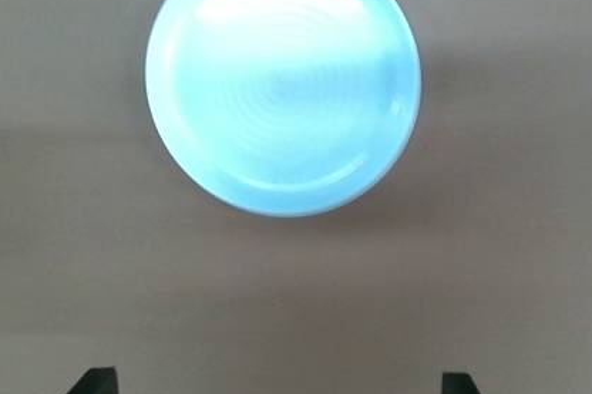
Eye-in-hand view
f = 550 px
Query: Checking: how far is the pale blue plate near (283,77) from my camera right now (mm)?
Result: 386 millimetres.
Query: My fingers vs the pale blue plate near (283,77): how far apart, left to right (mm)?
Result: Left: 13 millimetres.
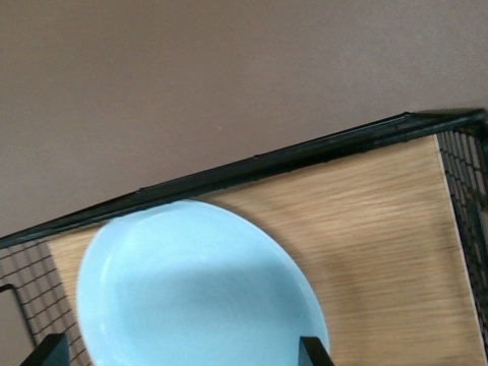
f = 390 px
Query: Checking: how far is the pale blue plate near (196,308) from my camera right now (mm)?
Result: 258 millimetres.
